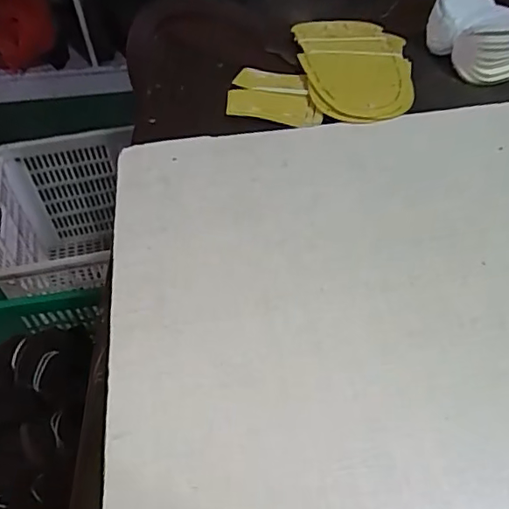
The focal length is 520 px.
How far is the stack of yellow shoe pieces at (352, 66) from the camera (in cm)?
48.3
